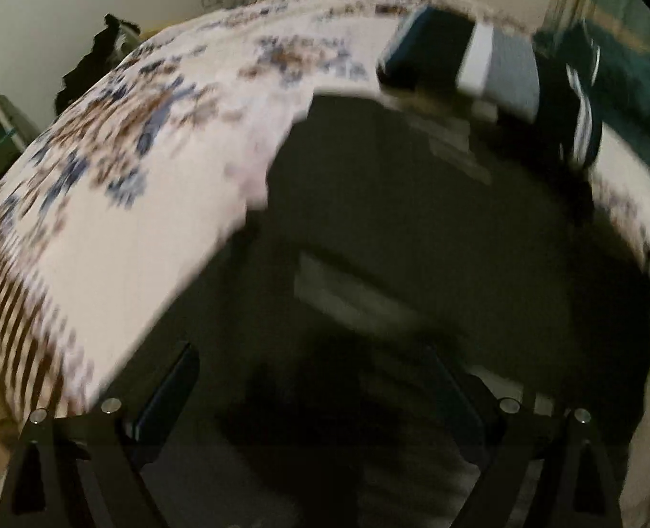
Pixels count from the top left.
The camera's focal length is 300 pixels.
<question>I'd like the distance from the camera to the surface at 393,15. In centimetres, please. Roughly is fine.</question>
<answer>Roughly 54 cm from the viewpoint.</answer>
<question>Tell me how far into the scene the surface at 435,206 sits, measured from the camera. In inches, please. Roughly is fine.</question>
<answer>Looks like 9 in.</answer>
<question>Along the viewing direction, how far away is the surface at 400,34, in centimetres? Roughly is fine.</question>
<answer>It's 29 cm away.</answer>
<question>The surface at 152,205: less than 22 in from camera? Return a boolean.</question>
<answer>true</answer>
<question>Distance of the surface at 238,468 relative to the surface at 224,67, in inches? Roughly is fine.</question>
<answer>Around 20 in, point to point.</answer>
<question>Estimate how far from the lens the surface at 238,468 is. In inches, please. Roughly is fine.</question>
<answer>Around 6 in.</answer>
